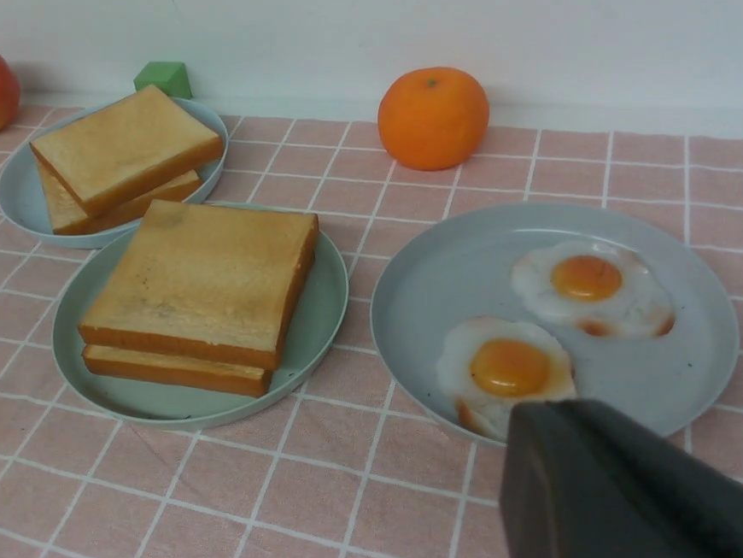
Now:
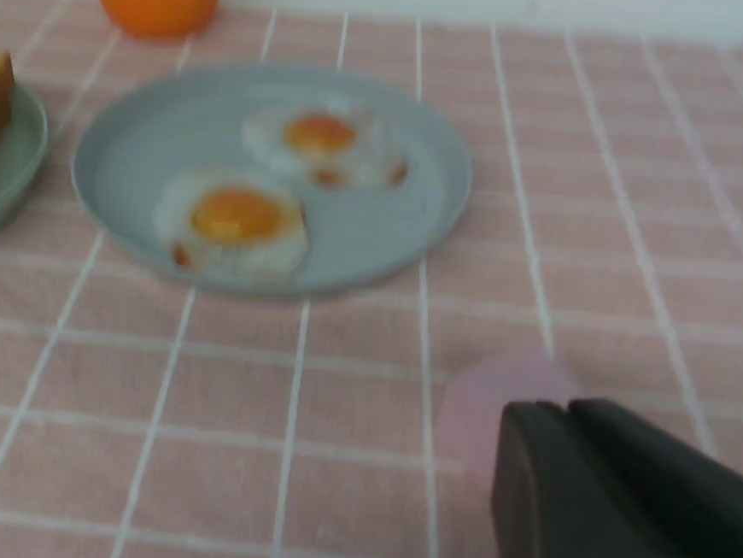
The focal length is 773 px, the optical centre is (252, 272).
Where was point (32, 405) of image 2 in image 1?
[353, 542]
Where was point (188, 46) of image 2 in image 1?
[458, 173]
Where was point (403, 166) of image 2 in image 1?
[670, 315]
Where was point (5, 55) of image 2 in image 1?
[314, 215]
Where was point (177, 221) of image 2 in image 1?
[458, 373]
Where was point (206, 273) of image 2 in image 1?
[485, 429]
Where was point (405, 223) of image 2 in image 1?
[672, 382]
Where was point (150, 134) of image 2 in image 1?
[430, 278]
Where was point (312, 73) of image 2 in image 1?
[580, 214]
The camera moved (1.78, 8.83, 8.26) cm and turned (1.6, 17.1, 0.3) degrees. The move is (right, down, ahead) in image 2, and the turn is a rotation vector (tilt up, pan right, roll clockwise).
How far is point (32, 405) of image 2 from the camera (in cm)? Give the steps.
Same point in image 1: (353, 542)
Lens distortion: small
Without the rotation = (353, 542) rotated by (-1.6, -17.1, -0.3) degrees = (122, 568)
Shift in y = 568 - 405 = 163 px
Pixels from centre = 568 - 272 = 296 px
Depth = (focal length · move down - pixels from centre · move ahead) / shift = (773 · 8.83 - 296 · 8.26) / 163 = (6825.59 - 2444.96) / 163 = 4380.63 / 163 = 26.9 cm
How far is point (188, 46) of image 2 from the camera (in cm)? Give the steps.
Same point in image 1: (458, 173)
Lens distortion: small
Without the rotation = (458, 173) rotated by (-1.6, -17.1, -0.3) degrees = (222, 197)
Shift in y = 197 - 46 = 151 px
Pixels from centre = 197 - 272 = -75 px
Depth = (focal length · move down - pixels from centre · move ahead) / shift = (773 · 8.83 - (-75) · 8.26) / 151 = (6825.59 - (-619.5)) / 151 = 7445.09 / 151 = 49.3 cm
